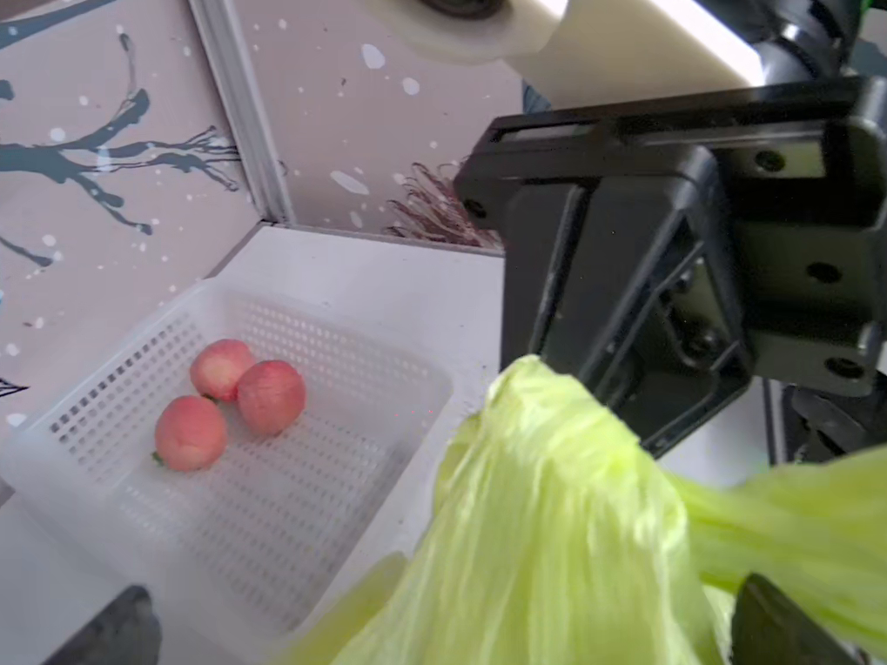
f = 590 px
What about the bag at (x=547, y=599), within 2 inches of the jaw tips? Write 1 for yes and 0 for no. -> 1
